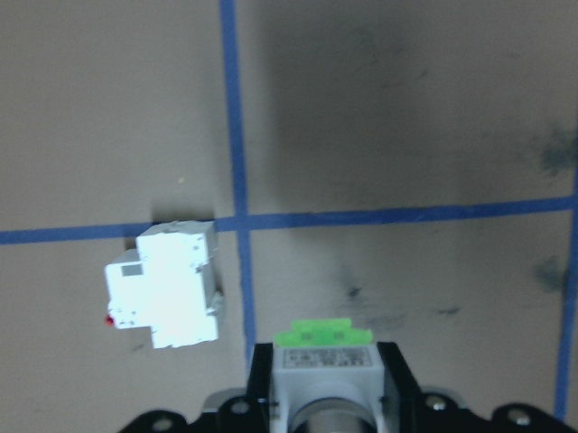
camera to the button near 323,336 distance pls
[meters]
0.161 m
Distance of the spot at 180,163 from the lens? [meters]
0.296 m
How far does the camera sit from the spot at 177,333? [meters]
0.283 m
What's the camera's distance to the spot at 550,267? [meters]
0.314 m
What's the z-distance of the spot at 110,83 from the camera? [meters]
0.285 m
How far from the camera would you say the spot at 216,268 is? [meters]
0.311 m
